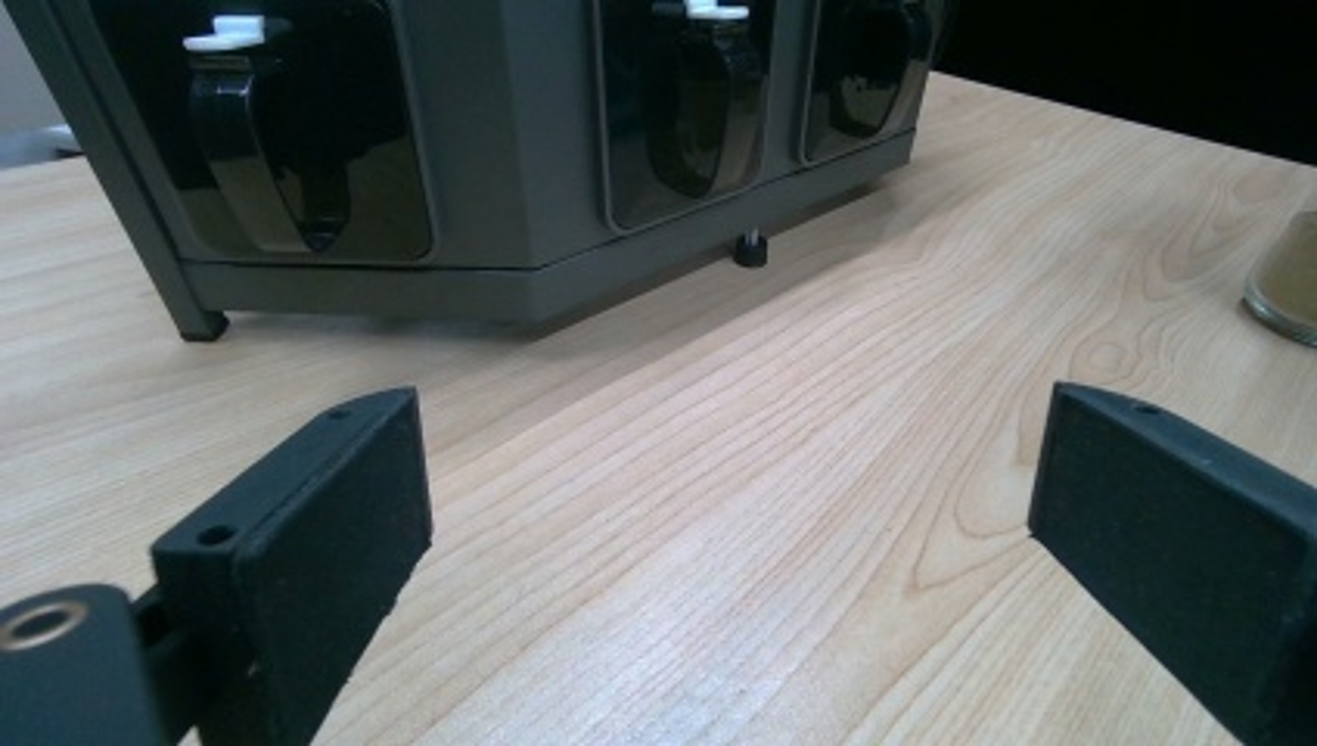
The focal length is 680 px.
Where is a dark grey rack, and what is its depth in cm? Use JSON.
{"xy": [514, 156], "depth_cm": 21.3}
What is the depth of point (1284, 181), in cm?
48.3
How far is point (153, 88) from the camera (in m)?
0.199
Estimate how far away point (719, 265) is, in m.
0.331
